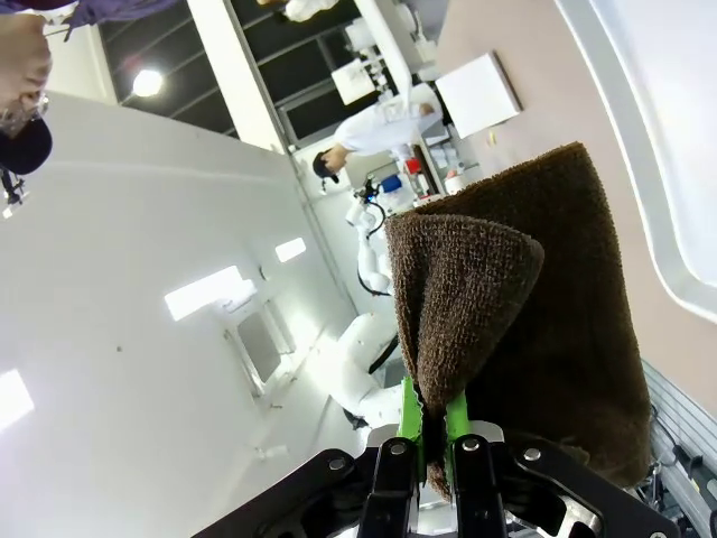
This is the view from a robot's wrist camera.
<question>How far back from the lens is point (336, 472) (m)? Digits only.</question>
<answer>0.09</answer>
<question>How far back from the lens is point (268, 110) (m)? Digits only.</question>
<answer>6.04</answer>
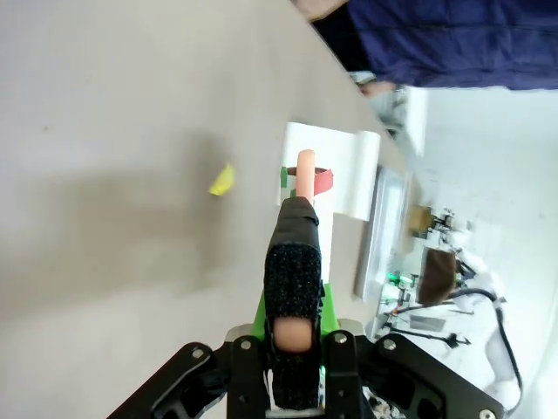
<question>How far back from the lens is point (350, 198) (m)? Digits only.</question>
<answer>0.38</answer>
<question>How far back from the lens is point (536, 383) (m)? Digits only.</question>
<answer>2.75</answer>
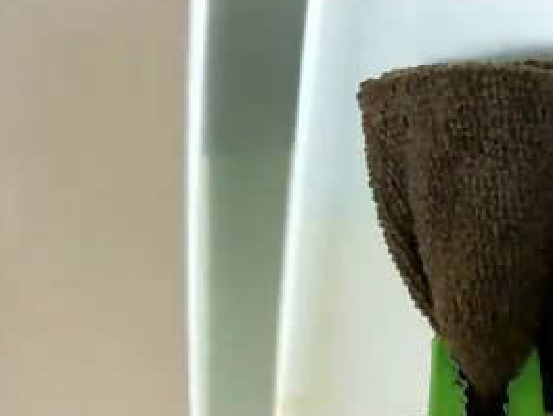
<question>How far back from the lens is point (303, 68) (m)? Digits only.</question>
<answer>0.18</answer>
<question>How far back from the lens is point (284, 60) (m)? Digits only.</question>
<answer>0.18</answer>
